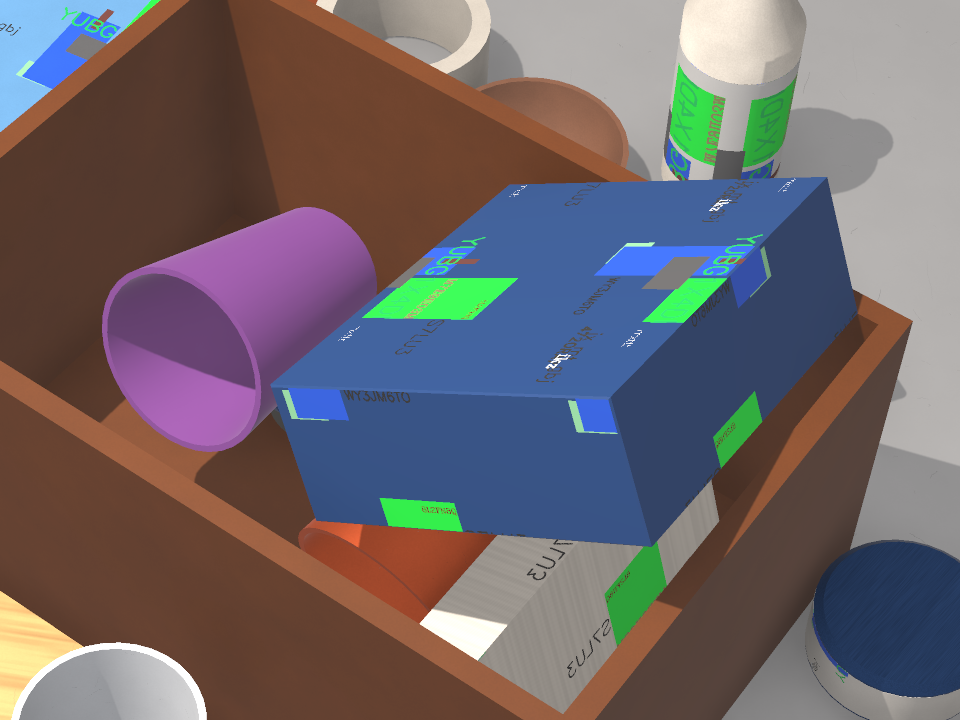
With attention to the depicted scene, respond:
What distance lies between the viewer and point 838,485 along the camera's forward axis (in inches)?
41.98

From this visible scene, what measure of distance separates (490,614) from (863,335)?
0.655ft

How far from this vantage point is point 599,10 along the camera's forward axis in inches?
55.05

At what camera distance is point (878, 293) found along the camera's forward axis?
126.9 cm

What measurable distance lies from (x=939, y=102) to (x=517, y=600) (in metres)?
0.49

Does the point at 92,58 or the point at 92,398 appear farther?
the point at 92,398

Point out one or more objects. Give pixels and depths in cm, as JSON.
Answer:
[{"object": "box", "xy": [571, 359], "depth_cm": 91.2}]

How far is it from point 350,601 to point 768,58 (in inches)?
16.57

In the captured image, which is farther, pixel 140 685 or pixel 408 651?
pixel 140 685

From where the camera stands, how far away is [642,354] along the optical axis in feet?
2.95

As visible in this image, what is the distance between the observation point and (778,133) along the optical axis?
4.155 feet

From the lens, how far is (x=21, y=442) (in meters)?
1.01

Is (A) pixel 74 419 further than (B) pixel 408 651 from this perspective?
Yes

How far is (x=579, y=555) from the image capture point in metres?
1.04

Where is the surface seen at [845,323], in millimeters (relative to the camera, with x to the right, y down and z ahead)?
(154, -15, 1023)

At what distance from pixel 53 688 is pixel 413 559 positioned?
0.527ft

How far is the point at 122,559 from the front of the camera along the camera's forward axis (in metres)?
1.02

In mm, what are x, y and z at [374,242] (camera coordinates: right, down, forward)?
(-53, -59, 1218)
